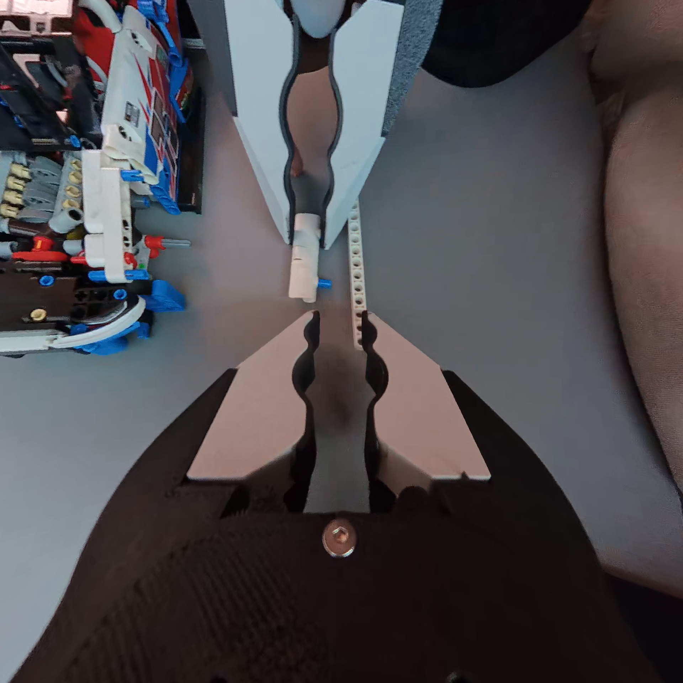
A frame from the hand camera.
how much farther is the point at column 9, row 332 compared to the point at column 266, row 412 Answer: The gap is 41 mm.
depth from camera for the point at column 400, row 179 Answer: Looks like 197 mm.
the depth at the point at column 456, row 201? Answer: 195 mm, roughly.
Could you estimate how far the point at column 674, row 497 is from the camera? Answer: Its depth is about 153 mm.
